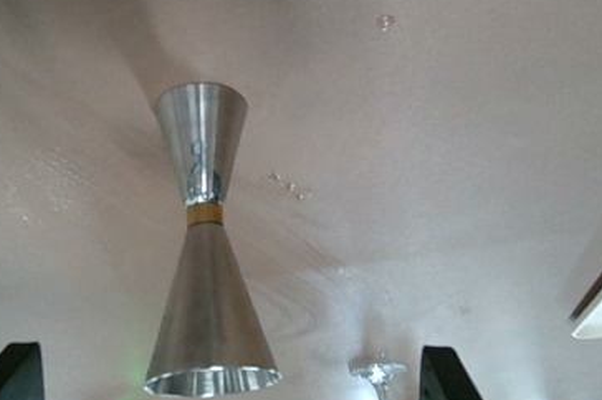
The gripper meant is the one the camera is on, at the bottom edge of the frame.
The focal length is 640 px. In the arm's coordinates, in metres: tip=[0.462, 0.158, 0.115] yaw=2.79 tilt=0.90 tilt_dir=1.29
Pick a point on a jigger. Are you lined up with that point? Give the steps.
Jigger: at (207, 240)
Spot straight below the gripper: (207, 25)
Gap right in the image ≈ -0.008 m
Gap up in the image ≈ -0.051 m
Image right, in the arm's axes = (cos(yaw), sin(yaw)) = (cos(2.79), sin(2.79)) = (-0.939, 0.344)
Image up, in the arm's axes = (-sin(yaw), cos(yaw)) = (-0.344, -0.939)
Move = gap right × image right + gap up × image up = -0.008 × (-0.939, 0.344) + (-0.051) × (-0.344, -0.939) = (0.025, 0.045) m
New position = tip + move = (0.462, 0.158) + (0.025, 0.045) = (0.487, 0.203) m
Length of the move = √(0.025² + 0.045²) = 0.051 m
Lined up (within 0.02 m)? 0.051 ≥ 0.02, so no
